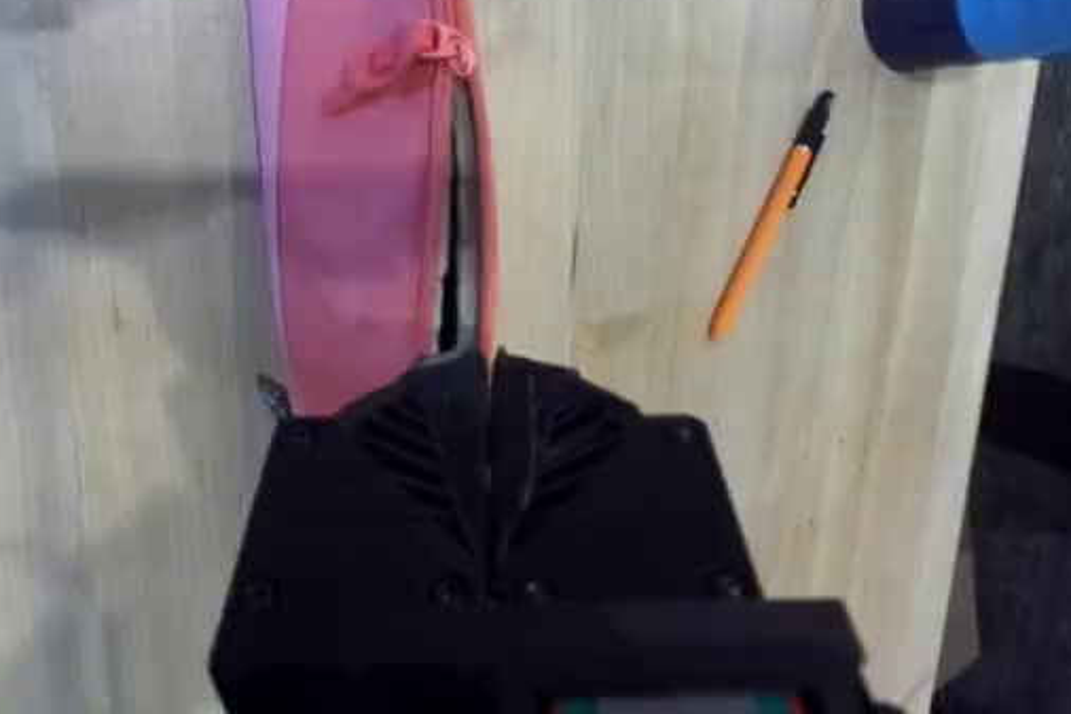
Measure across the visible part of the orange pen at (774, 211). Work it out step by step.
True span ≈ 14.7 cm
Edges: (716, 340), (830, 92)
Span in the image = √((830 − 716)² + (340 − 92)²) = 273 px
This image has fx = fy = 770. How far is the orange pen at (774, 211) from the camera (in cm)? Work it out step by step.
Distance from the camera = focal length × true span / span in the image = 770 × 14.7 / 273 = 41.5 cm
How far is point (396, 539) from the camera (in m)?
0.125
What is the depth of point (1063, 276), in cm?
178.0
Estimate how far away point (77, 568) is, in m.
0.335
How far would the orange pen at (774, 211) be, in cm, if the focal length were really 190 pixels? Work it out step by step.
Distance from the camera = focal length × true span / span in the image = 190 × 14.7 / 273 = 10.2 cm
